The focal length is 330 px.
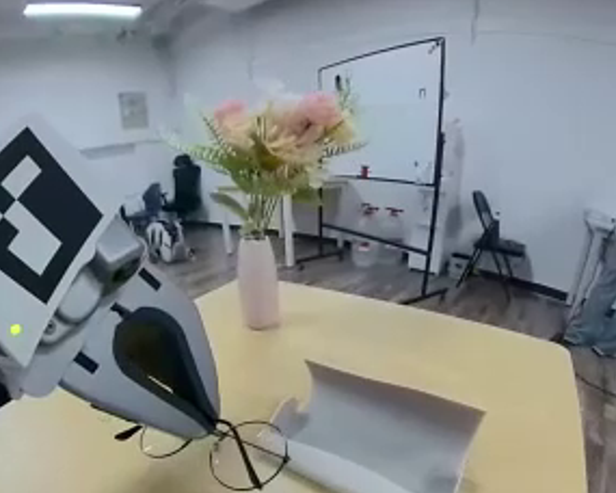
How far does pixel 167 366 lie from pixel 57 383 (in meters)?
0.085

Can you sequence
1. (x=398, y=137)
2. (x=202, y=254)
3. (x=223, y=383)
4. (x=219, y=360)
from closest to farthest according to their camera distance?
(x=223, y=383) < (x=219, y=360) < (x=398, y=137) < (x=202, y=254)

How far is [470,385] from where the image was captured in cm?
32.5

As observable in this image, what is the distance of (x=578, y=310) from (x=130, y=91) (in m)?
5.775

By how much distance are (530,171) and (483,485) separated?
10.039 feet

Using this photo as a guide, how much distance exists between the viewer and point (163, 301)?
0.197 m

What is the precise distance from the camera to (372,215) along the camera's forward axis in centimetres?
338.1

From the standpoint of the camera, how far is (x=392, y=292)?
2612mm

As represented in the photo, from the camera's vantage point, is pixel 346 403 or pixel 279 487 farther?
pixel 346 403

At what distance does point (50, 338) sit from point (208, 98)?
17.234ft

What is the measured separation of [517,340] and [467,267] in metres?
2.620

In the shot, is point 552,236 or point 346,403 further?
point 552,236

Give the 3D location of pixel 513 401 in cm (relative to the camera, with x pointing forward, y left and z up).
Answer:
(29.6, -22.9, -15.2)

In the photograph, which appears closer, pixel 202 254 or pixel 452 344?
pixel 452 344

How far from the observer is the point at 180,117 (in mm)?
5198

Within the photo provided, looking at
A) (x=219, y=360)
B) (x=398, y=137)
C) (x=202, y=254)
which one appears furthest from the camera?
(x=202, y=254)

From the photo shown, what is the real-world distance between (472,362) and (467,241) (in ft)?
9.608

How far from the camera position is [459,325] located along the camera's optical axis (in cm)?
46.7

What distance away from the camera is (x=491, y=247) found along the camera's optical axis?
2.569 m

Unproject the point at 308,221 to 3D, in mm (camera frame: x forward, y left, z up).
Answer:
(3838, -1, 284)

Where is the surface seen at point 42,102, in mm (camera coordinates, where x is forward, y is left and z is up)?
(3572, 3219, 2061)

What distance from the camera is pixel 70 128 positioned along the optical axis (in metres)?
3.879

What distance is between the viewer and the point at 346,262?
3373 mm
